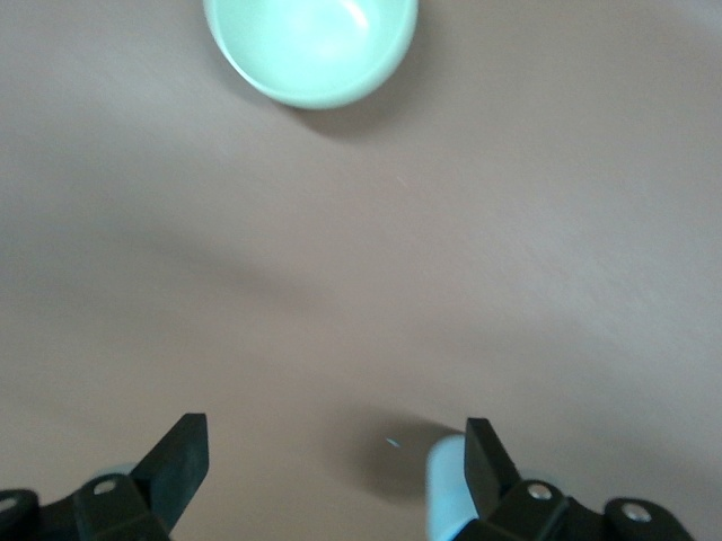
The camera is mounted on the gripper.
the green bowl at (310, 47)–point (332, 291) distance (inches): 7.4
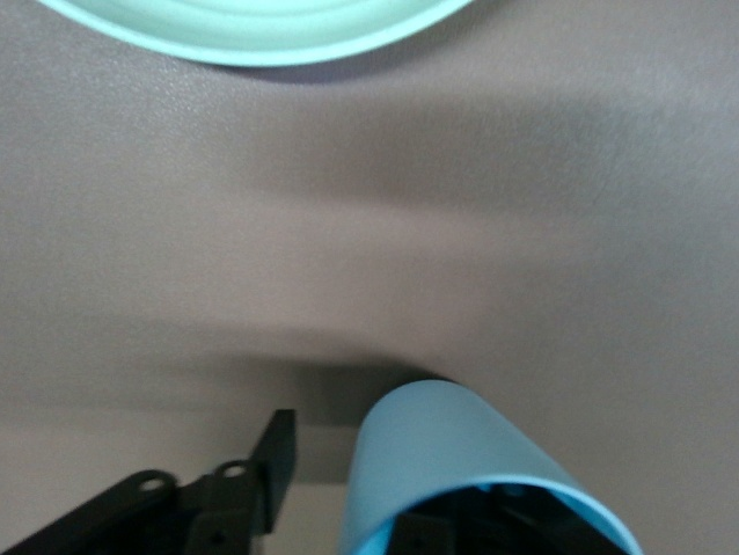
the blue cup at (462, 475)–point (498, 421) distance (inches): 1.8
